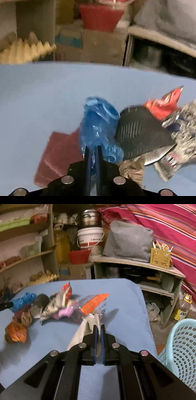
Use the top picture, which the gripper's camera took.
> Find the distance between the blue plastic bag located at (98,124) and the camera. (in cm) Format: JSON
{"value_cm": 16.7}
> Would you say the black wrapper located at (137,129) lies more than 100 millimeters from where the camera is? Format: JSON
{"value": true}
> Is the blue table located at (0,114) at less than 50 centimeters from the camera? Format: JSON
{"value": true}
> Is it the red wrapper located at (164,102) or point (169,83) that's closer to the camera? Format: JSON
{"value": "red wrapper located at (164,102)"}
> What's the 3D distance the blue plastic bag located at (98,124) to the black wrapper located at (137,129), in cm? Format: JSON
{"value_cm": 5.8}
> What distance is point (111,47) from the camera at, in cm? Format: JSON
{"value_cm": 63.6}
